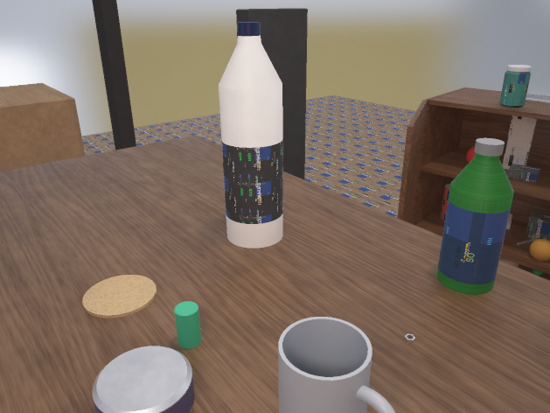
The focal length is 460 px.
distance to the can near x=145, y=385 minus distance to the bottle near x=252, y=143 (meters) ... -0.227
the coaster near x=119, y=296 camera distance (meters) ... 0.563
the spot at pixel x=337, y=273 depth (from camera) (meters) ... 0.614
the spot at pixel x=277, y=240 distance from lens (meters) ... 0.695
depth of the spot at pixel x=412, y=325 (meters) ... 0.512
